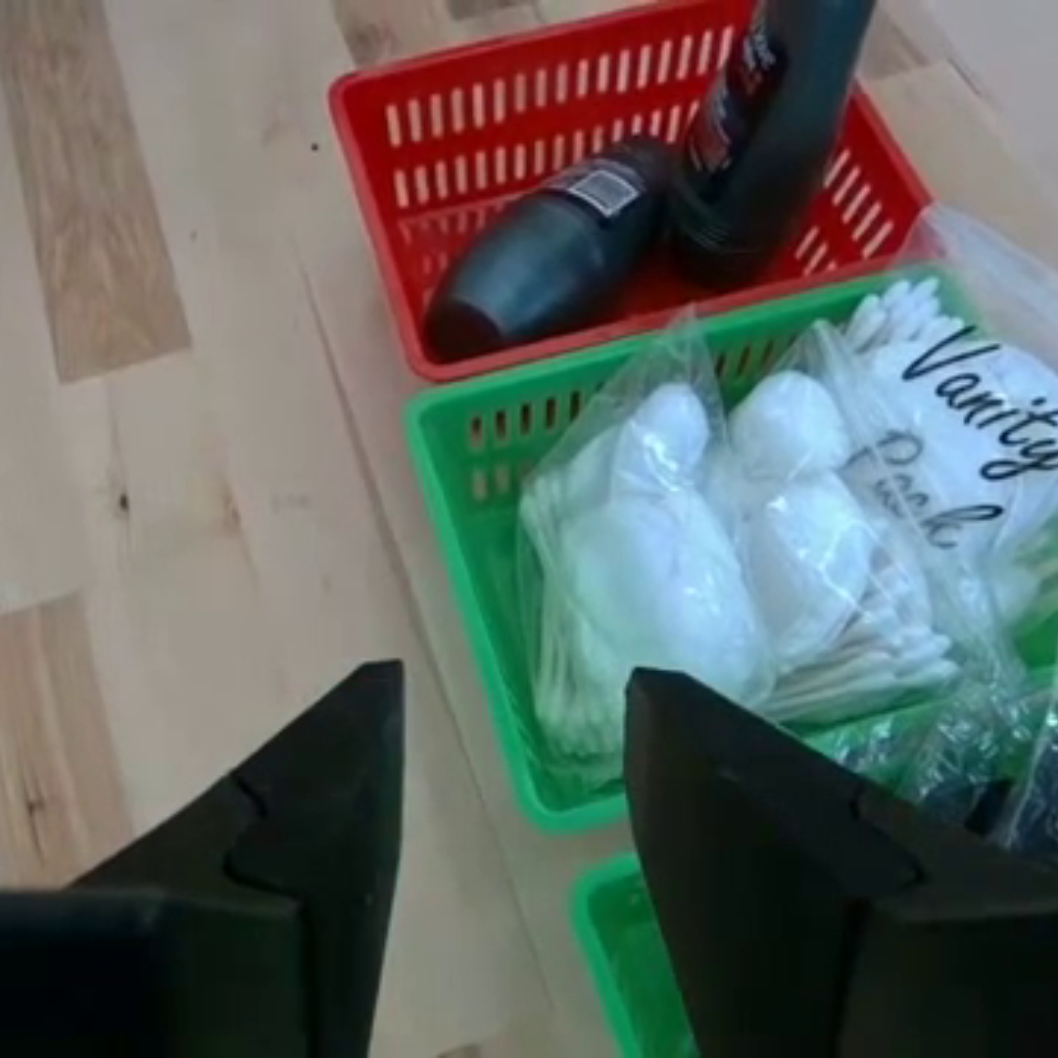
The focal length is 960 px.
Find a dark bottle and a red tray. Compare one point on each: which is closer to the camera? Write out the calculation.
Dark bottle: pixel (765, 127), depth ≈ 25.5 cm
Red tray: pixel (465, 119), depth ≈ 30.8 cm
Depths: 25.5 < 30.8
Answer: dark bottle
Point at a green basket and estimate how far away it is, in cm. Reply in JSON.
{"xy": [486, 424], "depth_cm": 25.7}
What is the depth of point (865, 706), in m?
0.220
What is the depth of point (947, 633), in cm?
21.3
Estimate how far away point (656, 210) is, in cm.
30.7
